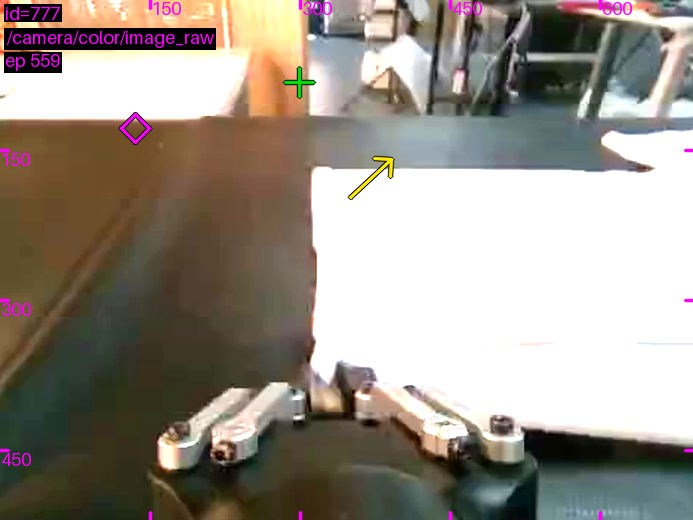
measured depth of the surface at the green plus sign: 1131 millimeters
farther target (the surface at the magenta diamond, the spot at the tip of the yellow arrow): the surface at the magenta diamond
